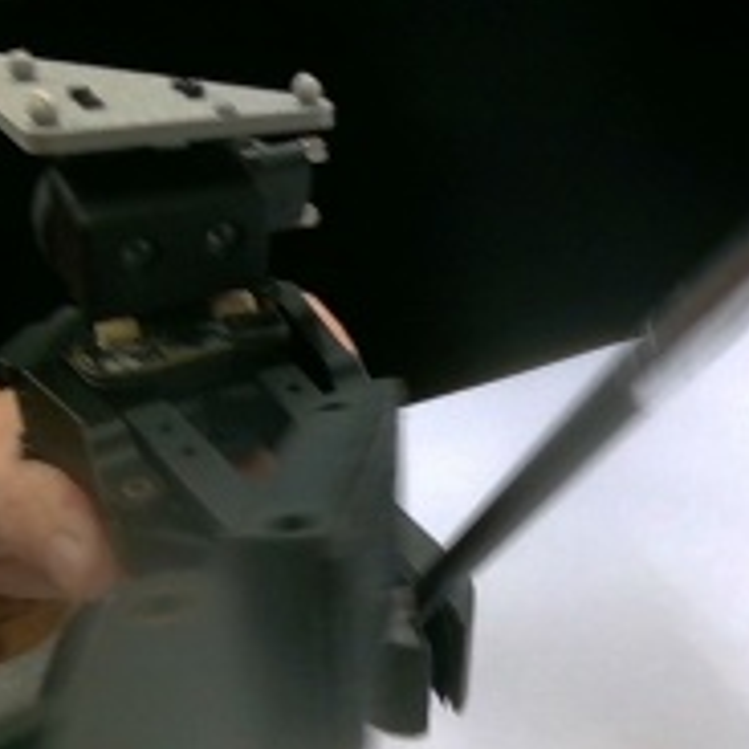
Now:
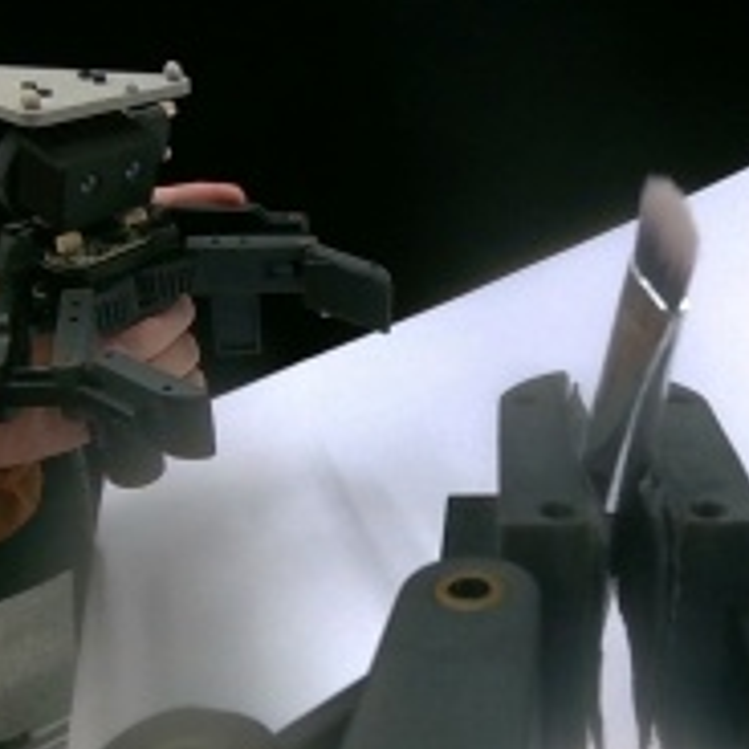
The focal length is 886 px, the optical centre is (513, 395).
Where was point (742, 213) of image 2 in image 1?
out of view
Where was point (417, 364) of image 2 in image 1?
[469, 444]
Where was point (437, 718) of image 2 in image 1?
on the gripper
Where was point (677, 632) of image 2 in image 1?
on the gripper
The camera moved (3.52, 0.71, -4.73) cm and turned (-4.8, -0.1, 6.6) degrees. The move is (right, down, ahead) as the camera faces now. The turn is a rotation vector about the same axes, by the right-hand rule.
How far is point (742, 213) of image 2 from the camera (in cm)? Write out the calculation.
In image 1: out of view, so can't triangulate
Estimated depth ~ 56.5 cm
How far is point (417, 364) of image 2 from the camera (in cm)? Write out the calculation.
In image 1: (469, 444)
Lens distortion: small
Without the rotation = (469, 444) rotated by (4.8, 0.1, -6.6) degrees = (472, 375)
Parallax in x = 472 - 417 = 55 px
Pixels from centre = 472 - 513 = -41 px
Depth = (focal length * move right - pixels from centre * move ahead) / parallax = (886 * 3.52 - (-41) * (-4.73)) / 55 = (3118.72 - 193.93) / 55 = 2924.79 / 55 = 53.2 cm
